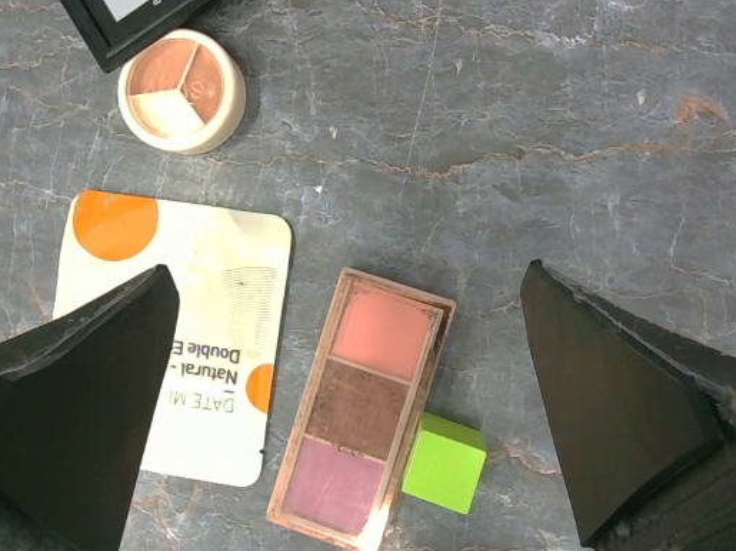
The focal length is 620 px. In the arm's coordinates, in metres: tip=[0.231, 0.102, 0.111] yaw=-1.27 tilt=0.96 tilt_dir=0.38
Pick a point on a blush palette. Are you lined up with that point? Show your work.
Blush palette: pixel (389, 321)
Where the gripper would land if it went straight down: (377, 268)
Gap right in the image ≈ 0.005 m
Gap up in the image ≈ -0.020 m
Image right, in the arm's axes = (cos(yaw), sin(yaw)) = (cos(-1.27), sin(-1.27)) = (0.296, -0.955)
Image up, in the arm's axes = (-sin(yaw), cos(yaw)) = (0.955, 0.296)
Move = gap right × image right + gap up × image up = 0.005 × (0.296, -0.955) + (-0.020) × (0.955, 0.296) = (-0.018, -0.011) m
Goal = tip + move = (0.231, 0.102) + (-0.018, -0.011) = (0.213, 0.091) m
Distance to move = √((-0.018)² + (-0.011)²) = 0.021 m
Lined up (within 0.02 m)? 0.021 ≥ 0.02, so no
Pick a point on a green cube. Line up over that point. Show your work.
Green cube: pixel (448, 457)
Where the gripper would land if it went straight down: (377, 268)
Gap right in the image ≈ 0.027 m
Gap up in the image ≈ -0.067 m
Image right, in the arm's axes = (cos(yaw), sin(yaw)) = (cos(-1.27), sin(-1.27)) = (0.296, -0.955)
Image up, in the arm's axes = (-sin(yaw), cos(yaw)) = (0.955, 0.296)
Move = gap right × image right + gap up × image up = 0.027 × (0.296, -0.955) + (-0.067) × (0.955, 0.296) = (-0.056, -0.046) m
Goal = tip + move = (0.231, 0.102) + (-0.056, -0.046) = (0.175, 0.056) m
Distance to move = √((-0.056)² + (-0.046)²) = 0.072 m
Lined up already (within 0.02 m)? 0.072 ≥ 0.02, so no
